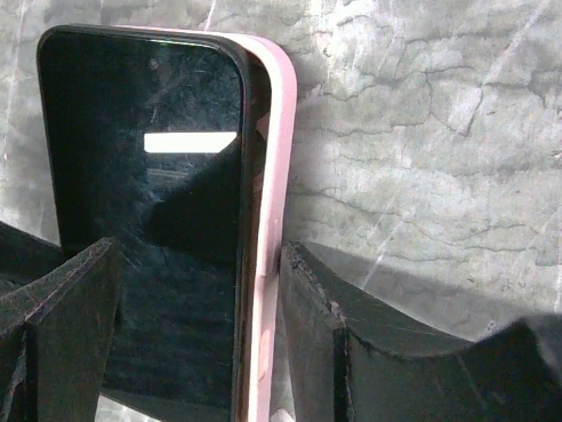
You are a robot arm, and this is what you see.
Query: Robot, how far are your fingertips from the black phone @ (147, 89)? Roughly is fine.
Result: 5 centimetres.
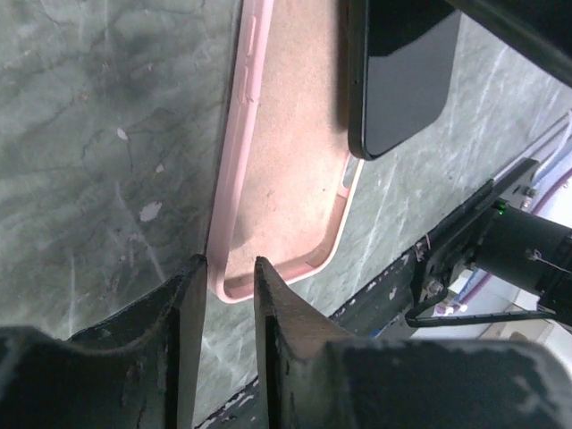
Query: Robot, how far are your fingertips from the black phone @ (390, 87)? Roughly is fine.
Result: 10 centimetres.
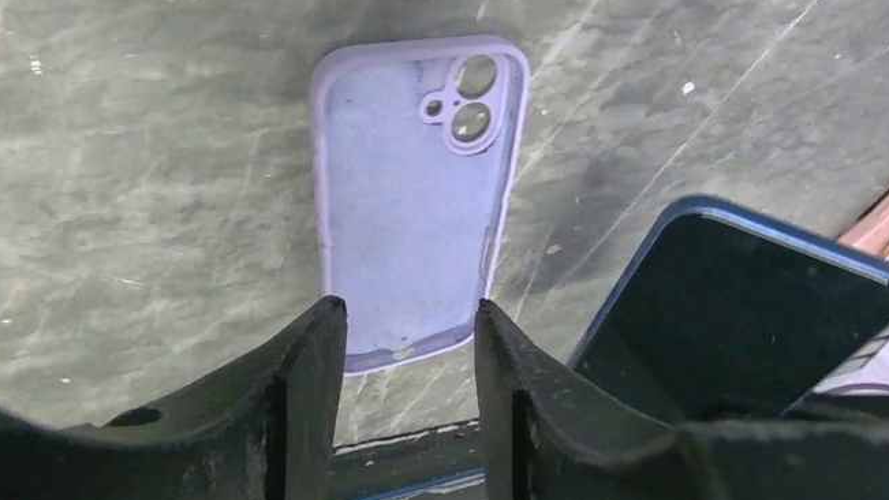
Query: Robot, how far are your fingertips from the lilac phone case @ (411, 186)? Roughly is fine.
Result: 9 centimetres.
